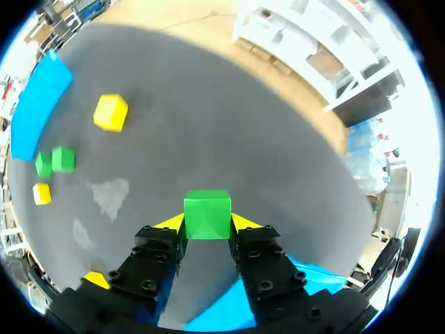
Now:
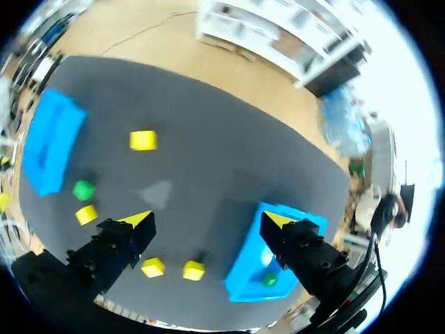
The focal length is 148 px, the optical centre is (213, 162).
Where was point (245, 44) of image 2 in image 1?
[280, 55]
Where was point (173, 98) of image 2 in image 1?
[170, 67]
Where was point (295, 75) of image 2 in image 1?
[327, 98]
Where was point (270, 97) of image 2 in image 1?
hidden
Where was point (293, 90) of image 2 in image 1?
[323, 113]
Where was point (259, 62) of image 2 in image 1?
[291, 77]
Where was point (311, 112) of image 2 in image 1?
[338, 140]
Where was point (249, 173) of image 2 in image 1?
[258, 200]
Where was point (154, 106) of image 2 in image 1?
[142, 75]
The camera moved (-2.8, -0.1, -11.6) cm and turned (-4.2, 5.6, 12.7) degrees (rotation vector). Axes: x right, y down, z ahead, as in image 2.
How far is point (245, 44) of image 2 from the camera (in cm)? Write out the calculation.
Match in image 1: (280, 55)
Lens distortion: too large to triangulate
Estimated depth ≈ 98.1 cm
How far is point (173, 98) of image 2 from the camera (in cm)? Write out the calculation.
Match in image 1: (170, 67)
Lens distortion: too large to triangulate
Estimated depth ≈ 27.4 cm
